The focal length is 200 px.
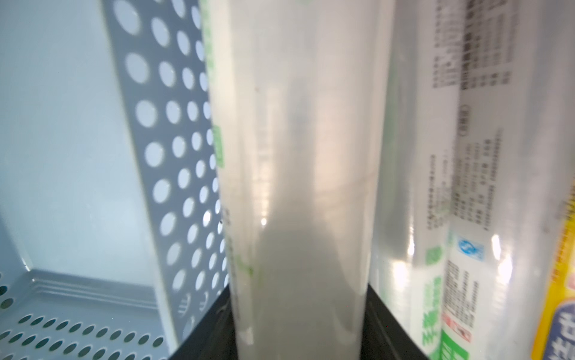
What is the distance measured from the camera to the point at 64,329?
186 millimetres

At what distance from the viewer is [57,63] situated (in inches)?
5.76

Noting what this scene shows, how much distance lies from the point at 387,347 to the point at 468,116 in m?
0.09

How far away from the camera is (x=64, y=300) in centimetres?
20.4

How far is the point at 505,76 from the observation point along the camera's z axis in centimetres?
7.8

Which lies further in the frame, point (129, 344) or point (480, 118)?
point (129, 344)

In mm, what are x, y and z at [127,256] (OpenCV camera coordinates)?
(-158, 72, 192)

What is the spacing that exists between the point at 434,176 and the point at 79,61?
236 millimetres

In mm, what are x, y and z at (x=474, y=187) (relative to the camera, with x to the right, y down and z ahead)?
(87, 5, 97)

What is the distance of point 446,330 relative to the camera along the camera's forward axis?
0.12 meters

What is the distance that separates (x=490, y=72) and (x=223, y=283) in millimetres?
170

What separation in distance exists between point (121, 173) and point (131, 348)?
0.456 feet

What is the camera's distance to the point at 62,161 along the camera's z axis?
0.555 feet

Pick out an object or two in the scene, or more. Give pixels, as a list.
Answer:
- whitish roll [296, 156]

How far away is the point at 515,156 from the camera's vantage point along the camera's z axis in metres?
0.08

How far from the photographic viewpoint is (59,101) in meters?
0.15

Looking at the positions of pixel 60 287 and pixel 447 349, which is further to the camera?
pixel 60 287
